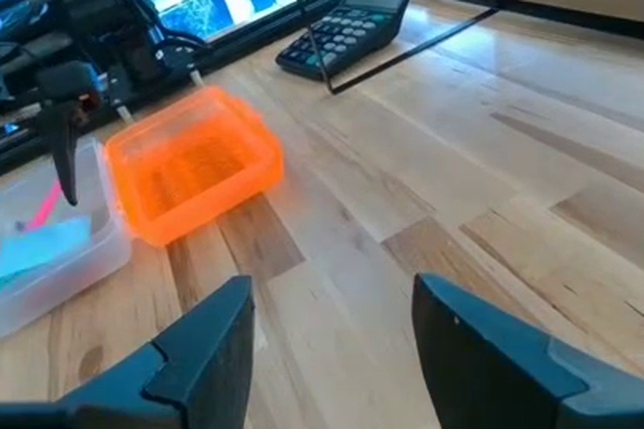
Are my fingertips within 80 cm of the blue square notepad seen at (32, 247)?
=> yes
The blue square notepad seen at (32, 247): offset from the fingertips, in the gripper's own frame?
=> 22.1 cm left, 12.1 cm down, 28.3 cm forward
